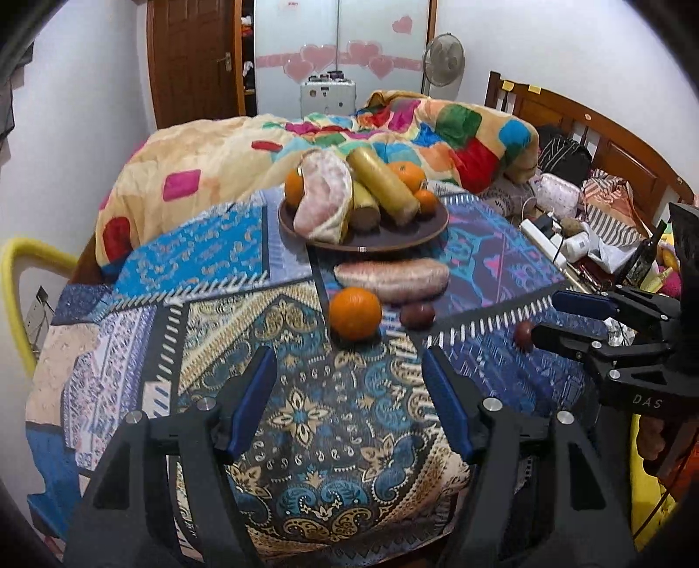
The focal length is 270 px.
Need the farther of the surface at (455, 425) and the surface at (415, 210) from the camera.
That's the surface at (415, 210).
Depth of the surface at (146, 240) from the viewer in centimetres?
46.7cm or so.
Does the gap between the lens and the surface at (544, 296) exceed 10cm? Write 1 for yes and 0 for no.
1
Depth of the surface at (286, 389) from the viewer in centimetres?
About 16.2cm from the camera.
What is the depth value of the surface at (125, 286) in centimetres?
Roughly 22.7cm.
